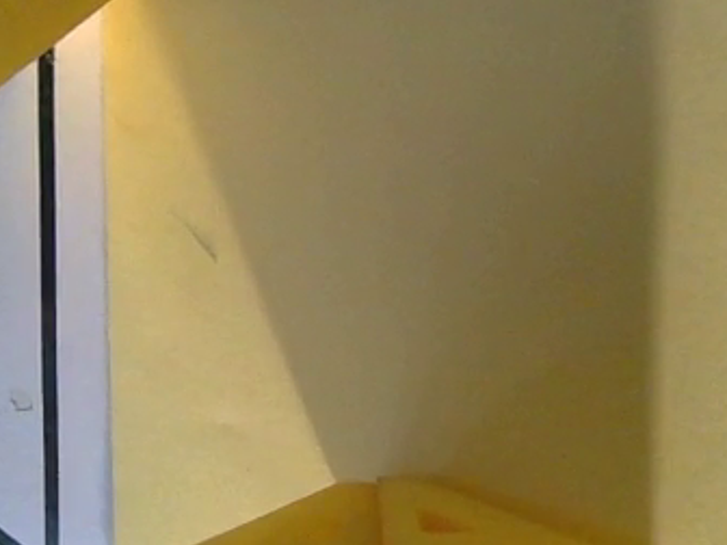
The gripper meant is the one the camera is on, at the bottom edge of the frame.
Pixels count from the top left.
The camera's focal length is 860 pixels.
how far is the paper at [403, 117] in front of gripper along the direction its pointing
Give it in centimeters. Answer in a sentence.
The forward distance from the fingertips along the gripper's pointing direction to the paper at [403, 117] is 1.2 cm.
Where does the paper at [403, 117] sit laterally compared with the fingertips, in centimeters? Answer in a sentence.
I need to move sideways to line up with the paper at [403, 117], and the move is 0.2 cm right.
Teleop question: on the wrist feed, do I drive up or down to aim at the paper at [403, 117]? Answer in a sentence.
In the camera picture, the jaws need to travel toward the paper at [403, 117] by going up.
